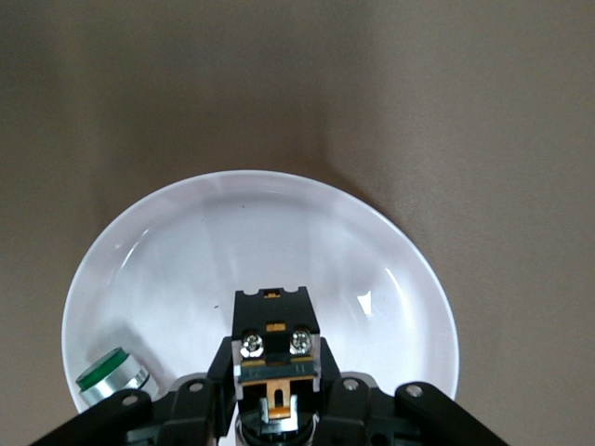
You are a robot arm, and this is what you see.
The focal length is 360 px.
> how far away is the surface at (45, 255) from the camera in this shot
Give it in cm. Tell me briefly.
Depth: 18.1 centimetres.
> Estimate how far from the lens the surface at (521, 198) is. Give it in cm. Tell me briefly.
Estimated at 16.4 centimetres.
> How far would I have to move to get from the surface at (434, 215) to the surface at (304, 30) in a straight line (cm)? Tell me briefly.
approx 10.1 centimetres
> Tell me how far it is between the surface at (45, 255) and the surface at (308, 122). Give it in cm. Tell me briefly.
I'd say 14.8 centimetres.
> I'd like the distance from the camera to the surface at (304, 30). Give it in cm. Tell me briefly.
15.4 centimetres from the camera.
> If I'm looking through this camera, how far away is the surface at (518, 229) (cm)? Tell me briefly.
Maybe 16.7 centimetres.
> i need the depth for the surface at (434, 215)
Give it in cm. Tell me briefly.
The camera is 16.8 centimetres from the surface at (434, 215).
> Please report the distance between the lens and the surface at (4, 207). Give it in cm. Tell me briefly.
Maybe 17.7 centimetres.
